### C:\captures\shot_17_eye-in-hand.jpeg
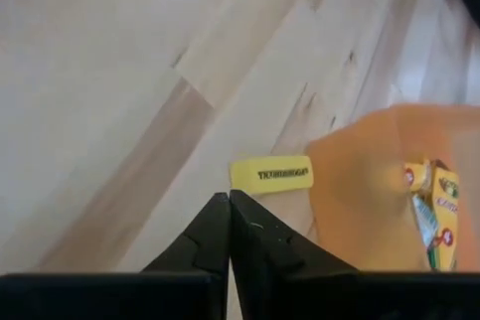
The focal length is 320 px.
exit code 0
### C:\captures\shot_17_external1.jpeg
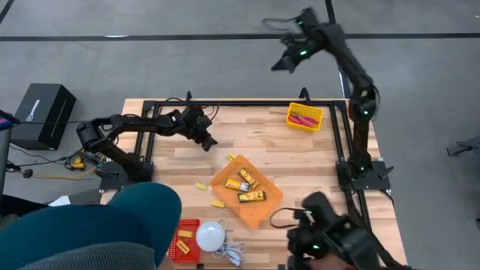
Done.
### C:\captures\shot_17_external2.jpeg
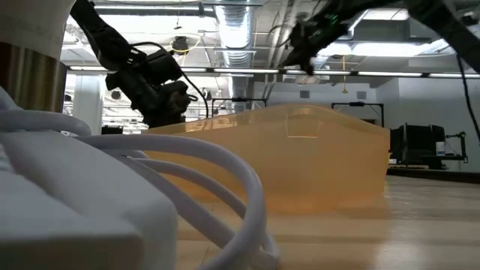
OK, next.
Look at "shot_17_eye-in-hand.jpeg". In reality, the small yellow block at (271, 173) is 0.023m wide.
